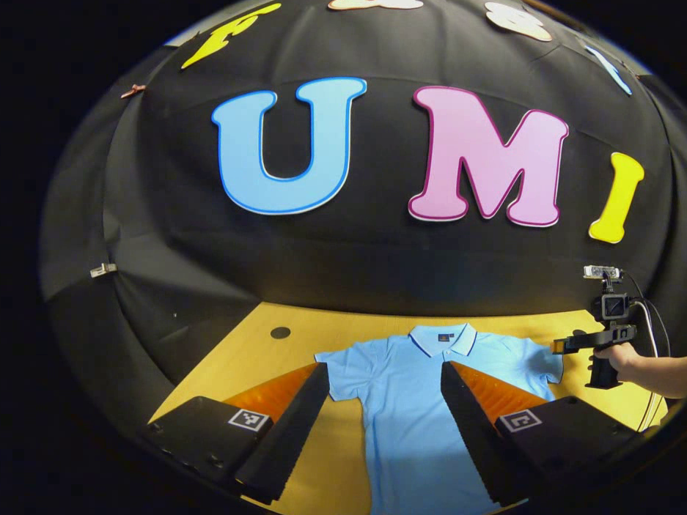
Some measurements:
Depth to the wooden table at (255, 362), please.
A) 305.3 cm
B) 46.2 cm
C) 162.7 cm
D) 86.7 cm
B)
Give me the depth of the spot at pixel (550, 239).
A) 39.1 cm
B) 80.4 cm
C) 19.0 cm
A)
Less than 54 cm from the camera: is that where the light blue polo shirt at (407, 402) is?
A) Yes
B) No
A)
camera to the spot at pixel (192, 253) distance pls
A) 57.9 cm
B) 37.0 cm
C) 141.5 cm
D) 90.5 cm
A)
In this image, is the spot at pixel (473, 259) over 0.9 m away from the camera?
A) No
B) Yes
A)
